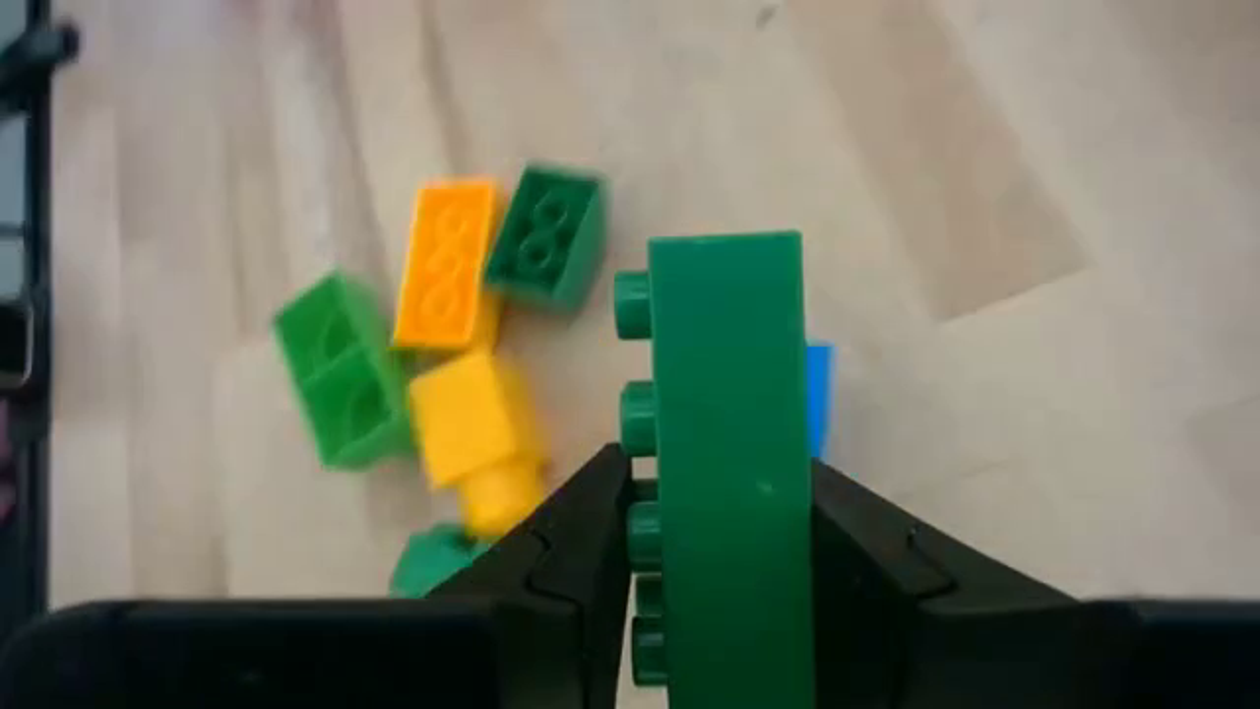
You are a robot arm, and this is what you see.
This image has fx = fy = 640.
Would you mind estimating how wide the green brick at x=548, y=247 is?
3.7 cm
Please give distance of the orange brick at x=447, y=308 from the green brick at x=548, y=247.
4.3 cm
